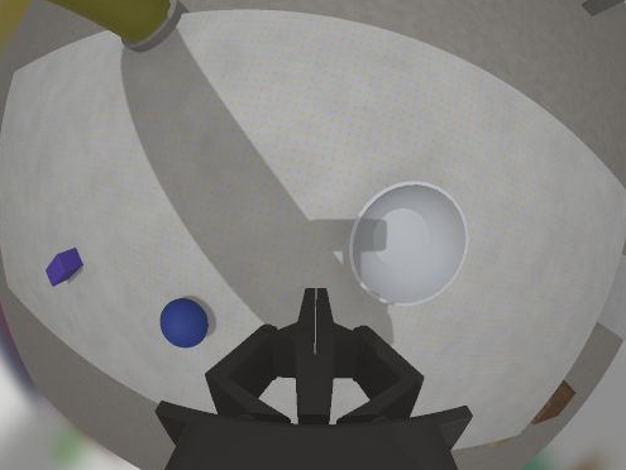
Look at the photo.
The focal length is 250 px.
<question>In three-dimensional space, how far apart are point (584, 250) and the block seen at (63, 267)? Use inches.</question>
<answer>31.3</answer>
<question>In three-dimensional space, how far apart are the ball seen at (184, 322) and the bowl seen at (409, 243)? Use inches.</question>
<answer>9.5</answer>
<question>In three-dimensional space, how far apart are point (373, 288) and point (192, 276)? Use inches.</question>
<answer>7.7</answer>
<question>In three-dimensional space, how far apart are point (158, 78) and point (195, 62)? Use inches.</question>
<answer>2.0</answer>
<question>In three-dimensional space, how far apart are point (197, 375) and point (149, 200)? Use inches.</question>
<answer>9.9</answer>
<question>Estimate the camera's range to the block seen at (63, 267). Use inches.</question>
<answer>9.1</answer>
<question>Which is the more faraway one, the ball seen at (184, 322) or point (192, 276)?</question>
<answer>point (192, 276)</answer>
<question>what is distance of point (195, 62) to the camera
Use inches.</question>
<answer>8.2</answer>
